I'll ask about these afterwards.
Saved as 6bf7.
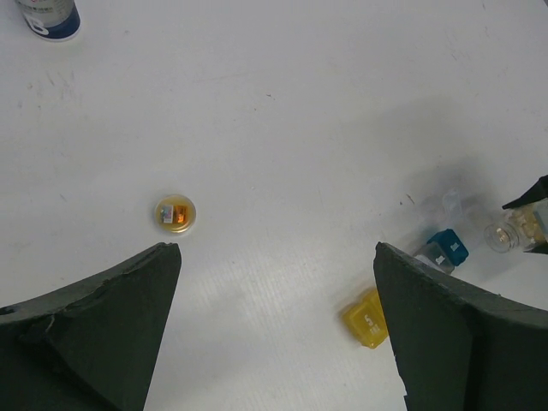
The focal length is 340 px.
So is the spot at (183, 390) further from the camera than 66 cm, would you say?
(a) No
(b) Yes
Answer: a
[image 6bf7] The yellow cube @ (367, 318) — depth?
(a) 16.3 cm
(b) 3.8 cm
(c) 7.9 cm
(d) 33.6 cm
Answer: d
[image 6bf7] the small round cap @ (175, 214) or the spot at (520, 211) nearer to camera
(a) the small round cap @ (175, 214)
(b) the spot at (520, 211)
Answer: a
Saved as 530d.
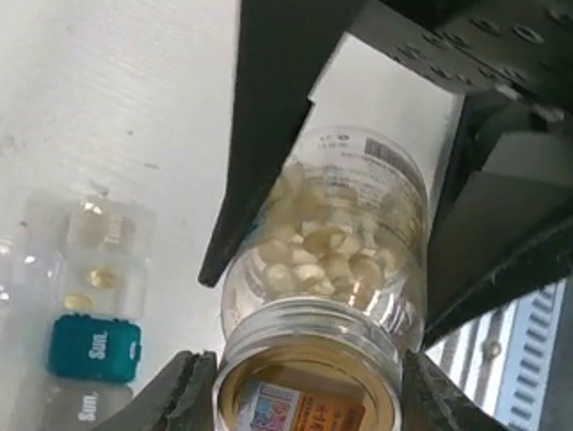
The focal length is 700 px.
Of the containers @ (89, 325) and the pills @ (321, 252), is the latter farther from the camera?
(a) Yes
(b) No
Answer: b
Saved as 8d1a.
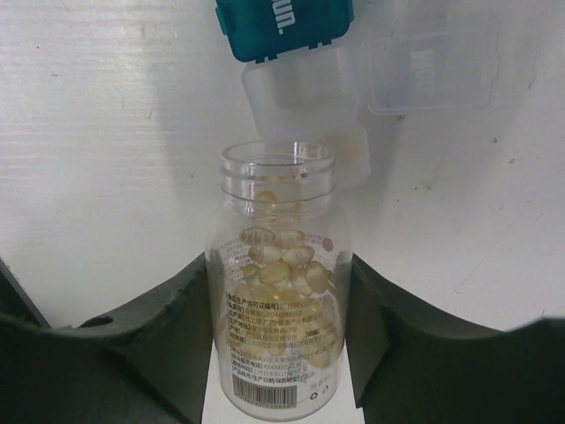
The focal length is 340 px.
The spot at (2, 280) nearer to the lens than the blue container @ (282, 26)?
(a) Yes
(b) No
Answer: b
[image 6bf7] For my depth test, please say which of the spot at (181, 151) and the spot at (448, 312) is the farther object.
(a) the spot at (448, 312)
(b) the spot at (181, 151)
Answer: b
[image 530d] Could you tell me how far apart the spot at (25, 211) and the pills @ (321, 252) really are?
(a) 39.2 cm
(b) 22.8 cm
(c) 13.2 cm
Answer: b
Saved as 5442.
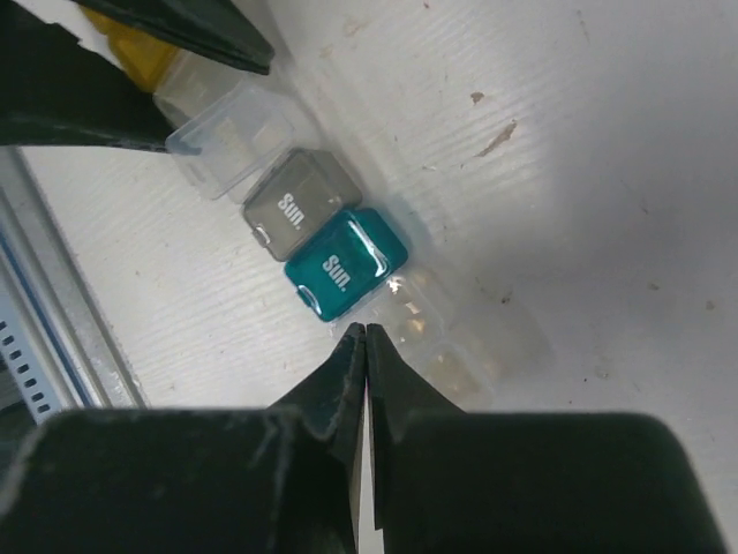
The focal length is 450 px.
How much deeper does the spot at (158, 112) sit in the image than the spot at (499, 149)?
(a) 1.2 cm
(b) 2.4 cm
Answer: b
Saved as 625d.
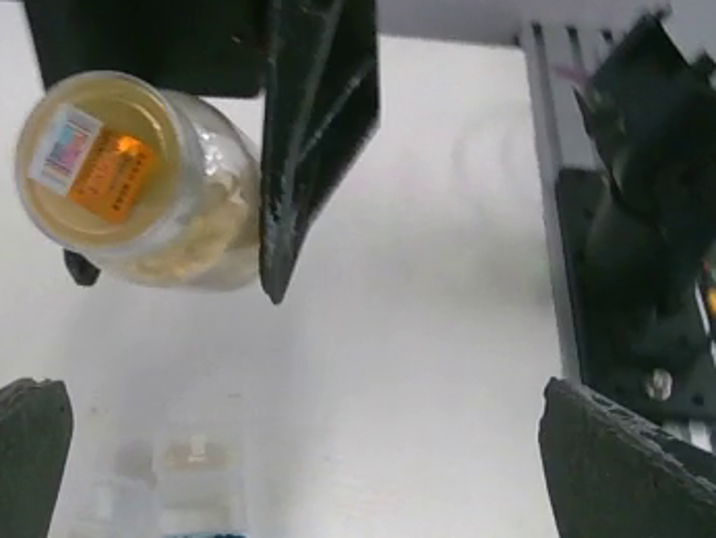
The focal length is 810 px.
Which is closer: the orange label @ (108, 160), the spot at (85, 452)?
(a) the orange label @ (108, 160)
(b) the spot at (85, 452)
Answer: a
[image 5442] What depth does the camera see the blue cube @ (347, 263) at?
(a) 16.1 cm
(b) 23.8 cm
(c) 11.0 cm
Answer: a
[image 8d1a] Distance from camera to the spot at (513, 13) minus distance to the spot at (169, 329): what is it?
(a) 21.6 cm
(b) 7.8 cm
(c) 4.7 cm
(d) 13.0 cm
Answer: c
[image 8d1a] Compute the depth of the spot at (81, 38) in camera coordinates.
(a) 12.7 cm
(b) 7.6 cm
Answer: a
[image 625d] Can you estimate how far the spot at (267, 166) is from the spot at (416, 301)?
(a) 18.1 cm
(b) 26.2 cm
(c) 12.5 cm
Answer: b
